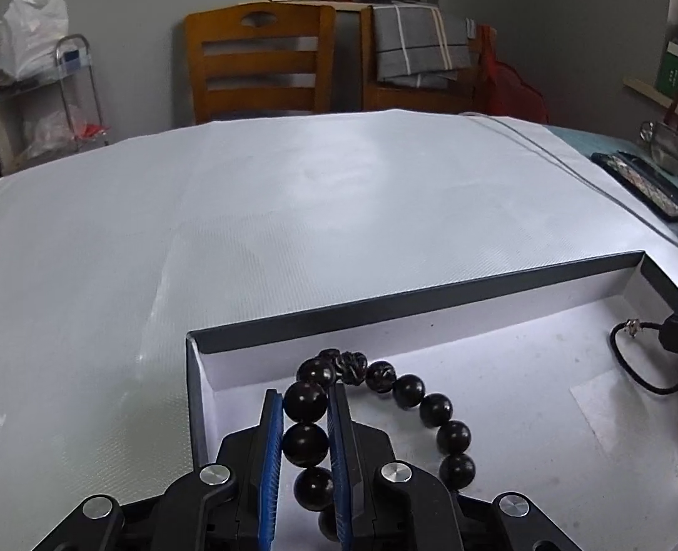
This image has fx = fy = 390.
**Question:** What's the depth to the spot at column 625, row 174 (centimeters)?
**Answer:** 42.5 centimeters

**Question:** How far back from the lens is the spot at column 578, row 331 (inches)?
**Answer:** 8.1 inches

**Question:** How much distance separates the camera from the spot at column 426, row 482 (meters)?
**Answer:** 0.070 meters

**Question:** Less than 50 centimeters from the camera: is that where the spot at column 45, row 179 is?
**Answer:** yes

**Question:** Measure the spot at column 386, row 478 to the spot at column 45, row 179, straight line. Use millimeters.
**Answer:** 452 millimeters

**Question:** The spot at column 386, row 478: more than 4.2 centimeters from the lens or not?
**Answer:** yes

